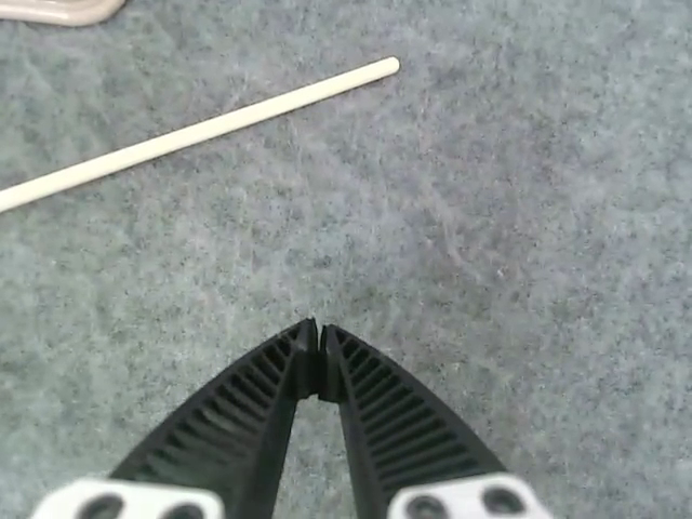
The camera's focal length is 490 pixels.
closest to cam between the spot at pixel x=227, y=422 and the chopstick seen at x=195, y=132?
spot at pixel x=227, y=422
